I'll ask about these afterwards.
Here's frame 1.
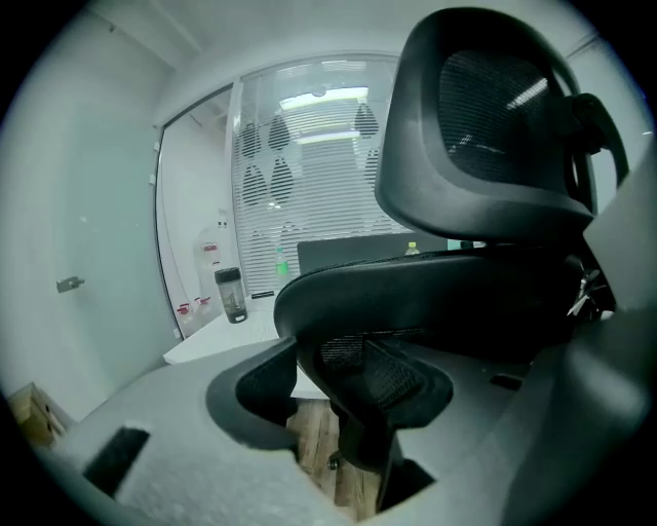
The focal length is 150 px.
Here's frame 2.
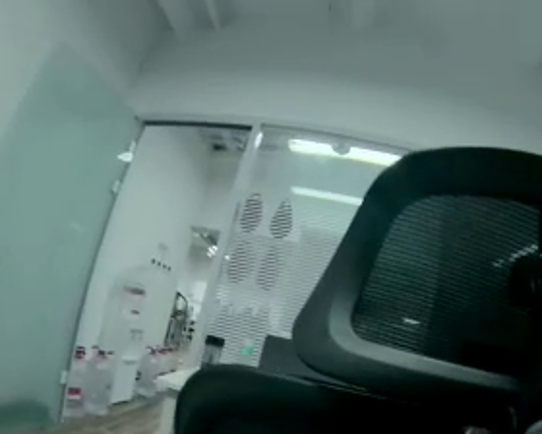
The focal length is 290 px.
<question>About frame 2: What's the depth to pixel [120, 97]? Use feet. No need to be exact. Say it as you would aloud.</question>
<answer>Seven feet.</answer>
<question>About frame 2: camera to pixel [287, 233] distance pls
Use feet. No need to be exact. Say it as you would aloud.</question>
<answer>Six feet.</answer>
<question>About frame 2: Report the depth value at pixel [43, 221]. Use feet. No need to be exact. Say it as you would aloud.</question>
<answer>Five feet.</answer>
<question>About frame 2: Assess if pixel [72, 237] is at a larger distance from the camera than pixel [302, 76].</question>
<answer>No.</answer>
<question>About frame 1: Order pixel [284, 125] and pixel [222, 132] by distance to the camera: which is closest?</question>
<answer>Pixel [284, 125].</answer>
